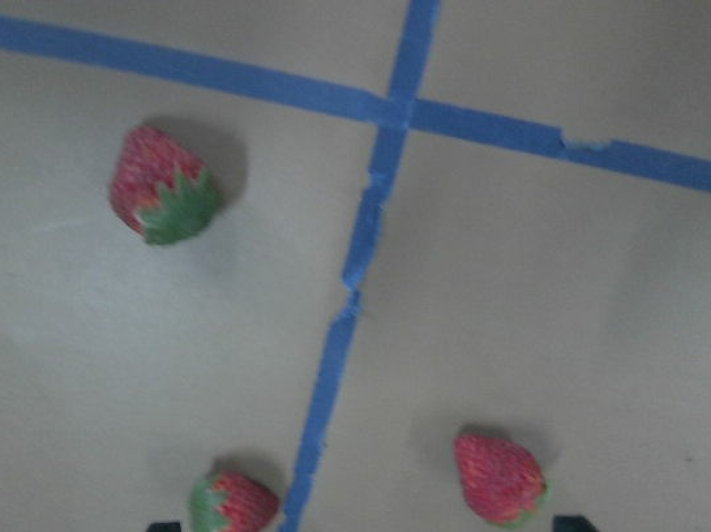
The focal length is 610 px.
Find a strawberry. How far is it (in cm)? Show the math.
Location: (163, 194)
Edge pixels: (121, 152), (203, 227)
Span in pixels = sqrt((203 - 121)^2 + (227 - 152)^2) = 111 px
True span: about 3.3 cm
Depth = focal length * true span / span in pixels = 610 * 3.3 / 111 = 18.1 cm
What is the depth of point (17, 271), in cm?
21.9
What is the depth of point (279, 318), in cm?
22.3
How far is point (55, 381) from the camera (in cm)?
23.7
